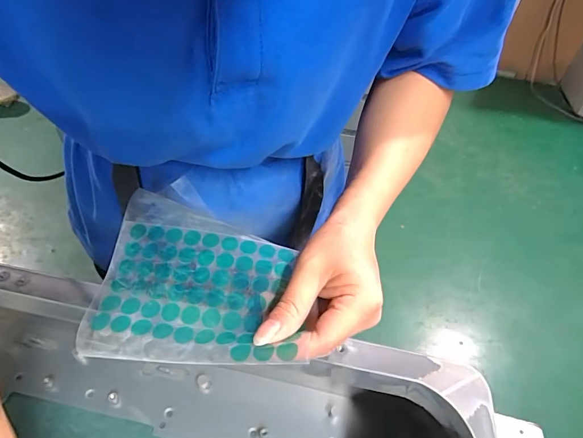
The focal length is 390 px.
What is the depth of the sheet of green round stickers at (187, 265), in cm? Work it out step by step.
Edge pixels: (77, 334), (300, 334)
Actual span ≈ 14.6 cm
Span in pixels = 300 − 77 = 223 px
Distance from the camera = focal length × actual span / span in pixels = 390 × 14.6 / 223 = 25.5 cm
